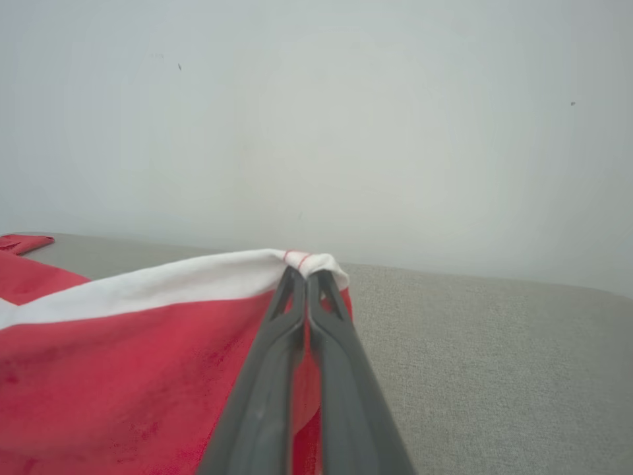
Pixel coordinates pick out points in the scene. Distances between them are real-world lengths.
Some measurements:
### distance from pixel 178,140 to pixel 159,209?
15.0 centimetres

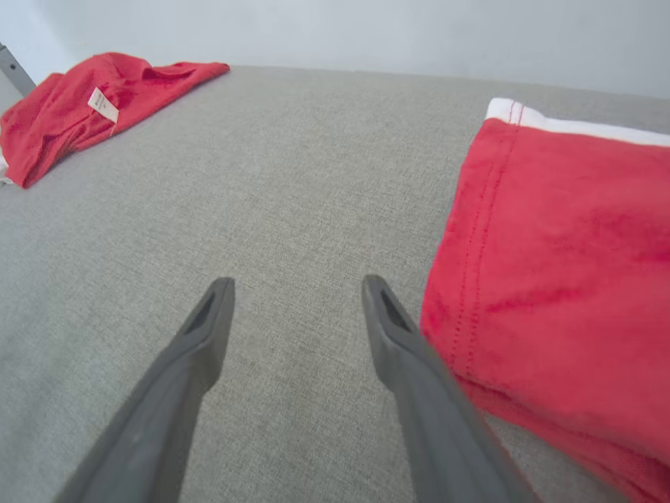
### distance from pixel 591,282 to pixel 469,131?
16.5 centimetres

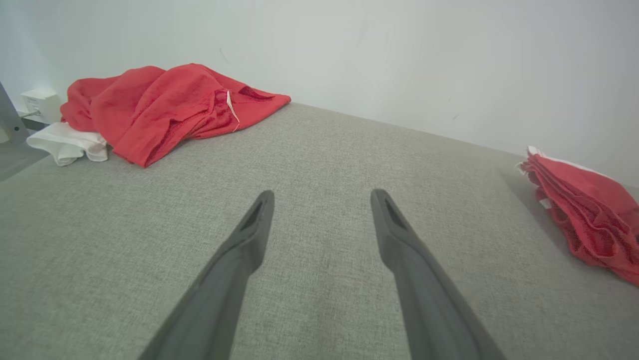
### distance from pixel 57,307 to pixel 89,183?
12.0 centimetres

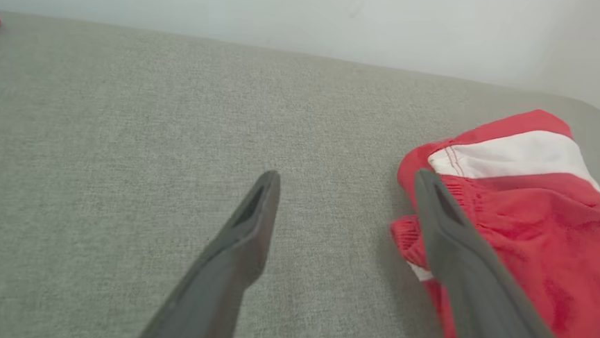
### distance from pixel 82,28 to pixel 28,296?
26.4 centimetres

